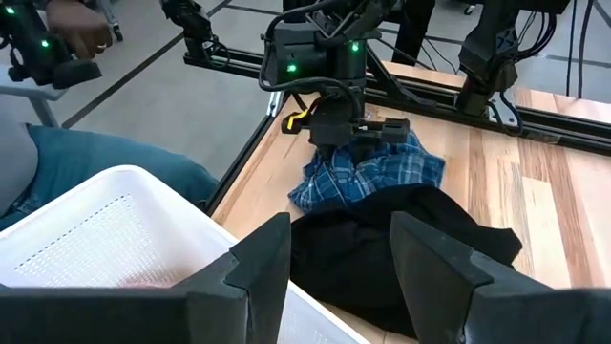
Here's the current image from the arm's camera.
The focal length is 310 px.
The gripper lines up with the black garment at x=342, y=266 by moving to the right.
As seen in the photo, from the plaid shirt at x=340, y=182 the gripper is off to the left.
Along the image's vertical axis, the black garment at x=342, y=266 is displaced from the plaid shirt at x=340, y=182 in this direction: down.
